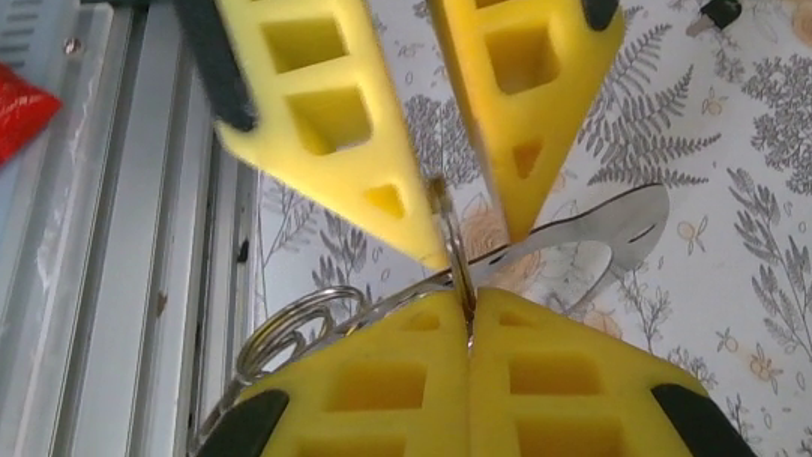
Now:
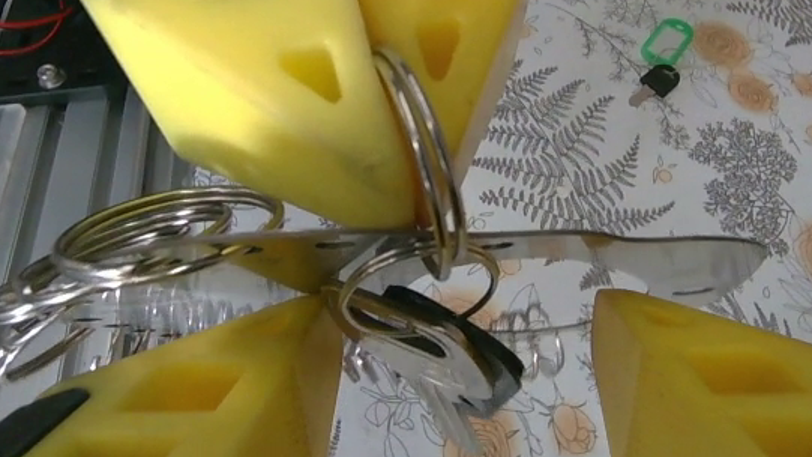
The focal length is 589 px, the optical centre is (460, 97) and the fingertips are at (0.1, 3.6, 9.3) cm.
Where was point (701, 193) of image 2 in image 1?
[750, 127]
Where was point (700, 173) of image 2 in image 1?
[751, 107]
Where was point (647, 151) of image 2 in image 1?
[699, 82]
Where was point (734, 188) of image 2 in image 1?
[784, 125]
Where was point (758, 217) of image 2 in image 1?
[805, 154]
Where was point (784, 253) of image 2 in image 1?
out of view
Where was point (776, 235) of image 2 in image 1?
out of view
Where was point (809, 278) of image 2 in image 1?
out of view
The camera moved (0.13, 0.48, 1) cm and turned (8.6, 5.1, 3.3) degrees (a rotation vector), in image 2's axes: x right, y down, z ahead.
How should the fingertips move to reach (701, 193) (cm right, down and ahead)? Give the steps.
In image 1: (750, 127)
Lens distortion: small
Corrected for the turn = (750, 127) rotated by (-8.6, -5.1, -3.3) degrees = (695, 199)
Parallax in x = 695 − 701 = -6 px, too small to triangulate
Estimated depth ≈ 30.7 cm
Right of the camera = (x − centre x) × depth ÷ focal length = (701 − 460) × 30.7 ÷ 589 = 12.6 cm
Down from the camera = (y − centre y) × depth ÷ focal length = (193 − 97) × 30.7 ÷ 589 = 5.0 cm
From the fingertips = (right, down, depth) − fingertips = (12.6, 5.0, 30.7) − (0.1, 3.6, 9.3) = (12.5, 1.4, 21.4) cm
Would closing now pinch that exact spot? no
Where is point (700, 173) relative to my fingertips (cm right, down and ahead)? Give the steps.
In image 1: (751, 107)
Lens distortion: small
Corrected for the turn = (751, 107) rotated by (-8.6, -5.1, -3.3) degrees = (694, 179)
Parallax in x = 694 − 700 = -6 px, too small to triangulate
Estimated depth ≈ 31.4 cm
Right of the camera = (x − centre x) × depth ÷ focal length = (700 − 460) × 31.4 ÷ 589 = 12.8 cm
Down from the camera = (y − centre y) × depth ÷ focal length = (173 − 97) × 31.4 ÷ 589 = 4.1 cm
From the fingertips = (right, down, depth) − fingertips = (12.8, 4.1, 31.4) − (0.1, 3.6, 9.3) = (12.7, 0.5, 22.1) cm
Would closing now pinch that exact spot? no
